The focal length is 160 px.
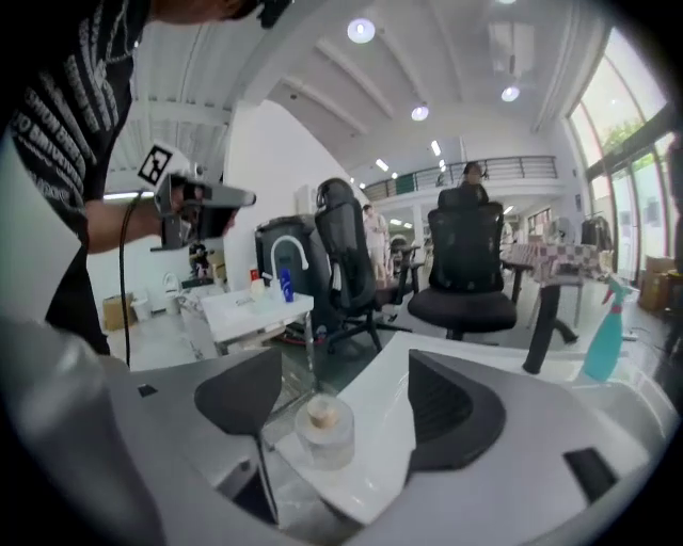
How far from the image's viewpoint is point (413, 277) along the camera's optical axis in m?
0.943

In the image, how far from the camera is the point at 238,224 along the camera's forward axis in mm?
1244

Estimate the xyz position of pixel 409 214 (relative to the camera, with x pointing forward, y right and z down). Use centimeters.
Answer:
(599.9, 263.4, -227.0)

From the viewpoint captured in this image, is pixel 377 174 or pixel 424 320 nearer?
pixel 424 320

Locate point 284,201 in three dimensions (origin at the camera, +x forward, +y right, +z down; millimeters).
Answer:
(2441, -975, -1162)

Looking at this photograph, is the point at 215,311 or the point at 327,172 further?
the point at 327,172

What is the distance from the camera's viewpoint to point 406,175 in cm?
566.0

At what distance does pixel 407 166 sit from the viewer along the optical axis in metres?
5.911

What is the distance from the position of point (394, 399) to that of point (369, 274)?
717 mm

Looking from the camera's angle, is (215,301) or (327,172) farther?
(327,172)

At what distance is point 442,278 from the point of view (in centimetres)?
100.9

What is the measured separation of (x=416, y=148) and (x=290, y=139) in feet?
18.525

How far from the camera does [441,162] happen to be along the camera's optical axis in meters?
5.319

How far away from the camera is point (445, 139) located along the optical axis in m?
4.711

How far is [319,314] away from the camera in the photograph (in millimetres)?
1362

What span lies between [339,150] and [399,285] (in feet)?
25.178

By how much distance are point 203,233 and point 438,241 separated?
123.4cm
